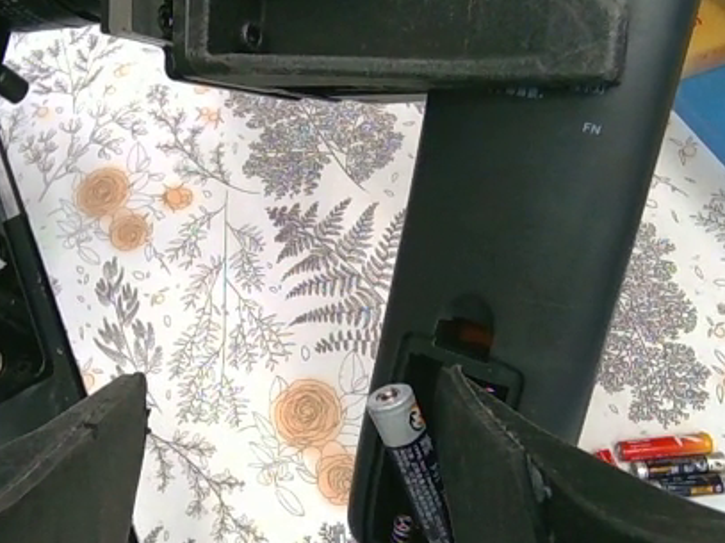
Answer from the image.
Q: Tell me the distance between the camera and the spot at <613, 136>. Tell me briefly.
A: Depth: 13 cm.
Q: How far off is the spot at <430, 499> from whoever took this picture? Tell me briefly.
A: Roughly 15 cm from the viewpoint.
Q: How far back from the lens is the spot at <342, 356>? Tell me briefly.
A: Approximately 40 cm.
Q: Could you check which is nearer to the camera, the spot at <321, 171> or the spot at <506, 319>? Answer in a sentence.
A: Pretty sure it's the spot at <506, 319>.
